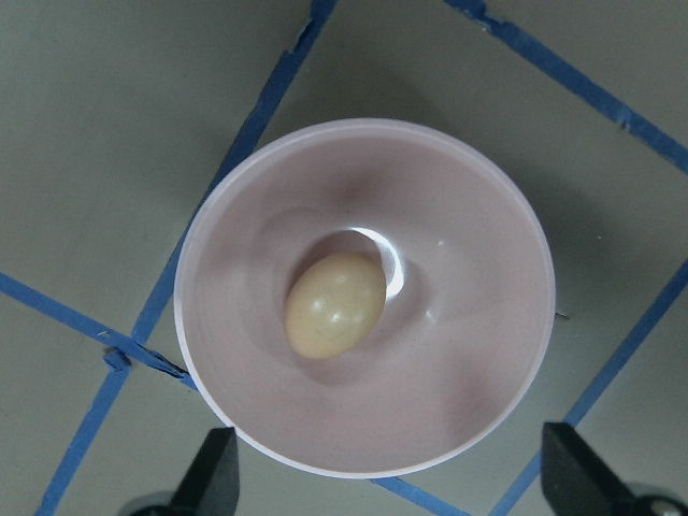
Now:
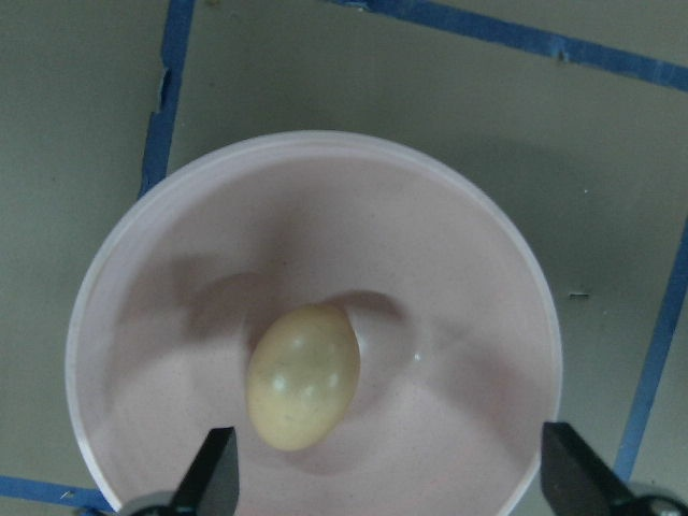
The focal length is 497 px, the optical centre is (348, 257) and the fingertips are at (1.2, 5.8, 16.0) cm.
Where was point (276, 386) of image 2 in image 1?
[317, 306]
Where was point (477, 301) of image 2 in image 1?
[490, 294]
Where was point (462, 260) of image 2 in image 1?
[492, 259]
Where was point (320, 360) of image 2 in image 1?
[356, 298]
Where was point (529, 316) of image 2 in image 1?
[530, 318]
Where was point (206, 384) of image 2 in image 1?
[255, 285]
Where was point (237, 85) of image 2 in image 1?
[362, 53]
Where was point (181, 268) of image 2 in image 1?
[273, 194]
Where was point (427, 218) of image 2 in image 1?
[478, 218]
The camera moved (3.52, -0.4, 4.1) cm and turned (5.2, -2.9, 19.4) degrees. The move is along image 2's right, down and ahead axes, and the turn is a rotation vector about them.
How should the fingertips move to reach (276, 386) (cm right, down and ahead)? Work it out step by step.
Match in image 1: (317, 306)
Lens distortion: small
Without the rotation = (317, 306) rotated by (-5.2, 2.9, -19.4) degrees = (367, 355)
Parallax in x = 367 - 276 = 91 px
Pixels from centre = 367 - 348 = 19 px
Depth = (focal length * move right - pixels from centre * move ahead) / parallax = (497 * 3.52 - 19 * 4.1) / 91 = (1749.44 - 77.9) / 91 = 1671.54 / 91 = 18.4 cm
Right of the camera = (x - centre x) * depth / focal length = (276 - 348) * 18.4 / 497 = -2.7 cm
Down from the camera = (y - centre y) * depth / focal length = (386 - 257) * 18.4 / 497 = 4.8 cm
From the fingertips = (right, down, depth) - fingertips = (-2.7, 4.8, 18.4) - (1.2, 5.8, 16.0) = (-3.9, -1.0, 2.4) cm
Between the fingers? no
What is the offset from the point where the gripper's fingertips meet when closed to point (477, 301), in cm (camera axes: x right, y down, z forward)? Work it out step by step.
Match in image 1: (490, 294)
Lens distortion: small
Without the rotation = (490, 294) rotated by (-5.2, 2.9, -19.4) degrees = (530, 285)
Parallax in x = 530 - 477 = 53 px
Pixels from centre = 530 - 348 = 182 px
Depth = (focal length * move right - pixels from centre * move ahead) / parallax = (497 * 3.52 - 182 * 4.1) / 53 = (1749.44 - 746.2) / 53 = 1003.24 / 53 = 18.9 cm
Right of the camera = (x - centre x) * depth / focal length = (477 - 348) * 18.9 / 497 = 4.9 cm
Down from the camera = (y - centre y) * depth / focal length = (301 - 257) * 18.9 / 497 = 1.7 cm
From the fingertips = (right, down, depth) - fingertips = (4.9, 1.7, 18.9) - (1.2, 5.8, 16.0) = (3.7, -4.1, 2.9) cm
Between the fingers? no
